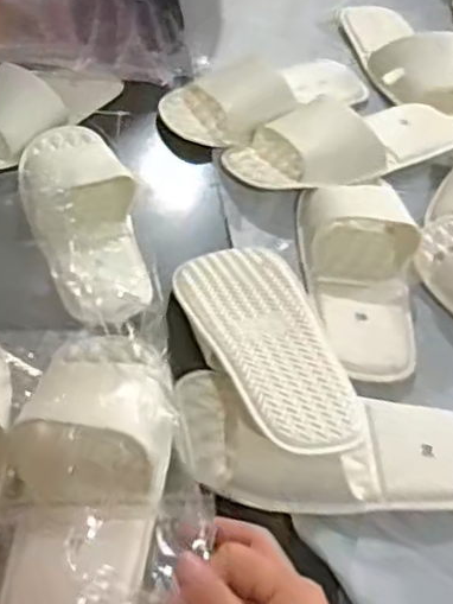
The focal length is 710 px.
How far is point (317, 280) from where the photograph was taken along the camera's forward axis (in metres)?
0.65

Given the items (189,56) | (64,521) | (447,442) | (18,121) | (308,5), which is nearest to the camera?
(64,521)

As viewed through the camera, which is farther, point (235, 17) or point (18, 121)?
point (235, 17)

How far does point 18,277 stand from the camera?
595 millimetres

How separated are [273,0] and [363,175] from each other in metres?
0.39

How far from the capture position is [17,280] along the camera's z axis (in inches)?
23.35

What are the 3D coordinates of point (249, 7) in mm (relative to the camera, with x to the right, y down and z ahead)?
(36, -406, 941)

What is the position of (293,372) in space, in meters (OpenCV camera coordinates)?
(0.045, 0.046, 0.519)

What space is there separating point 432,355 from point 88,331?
0.921ft

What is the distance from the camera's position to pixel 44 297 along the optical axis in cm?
58.5

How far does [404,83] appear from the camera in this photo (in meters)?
0.83

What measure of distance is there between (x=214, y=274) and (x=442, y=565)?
0.25m

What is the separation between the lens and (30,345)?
55.2cm

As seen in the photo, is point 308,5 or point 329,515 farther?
point 308,5

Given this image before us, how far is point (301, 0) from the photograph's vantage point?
37.99 inches

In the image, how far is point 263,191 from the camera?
70.1 centimetres

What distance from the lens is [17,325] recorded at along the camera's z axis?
56.5cm

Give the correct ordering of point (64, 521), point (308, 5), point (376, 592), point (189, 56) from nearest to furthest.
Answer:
point (64, 521) → point (376, 592) → point (189, 56) → point (308, 5)

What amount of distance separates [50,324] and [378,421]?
0.26m

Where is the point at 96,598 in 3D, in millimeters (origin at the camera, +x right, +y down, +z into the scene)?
(-72, 157, 413)

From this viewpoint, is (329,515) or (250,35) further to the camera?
(250,35)

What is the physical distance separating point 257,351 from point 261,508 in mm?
102

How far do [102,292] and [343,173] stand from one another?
0.28 meters
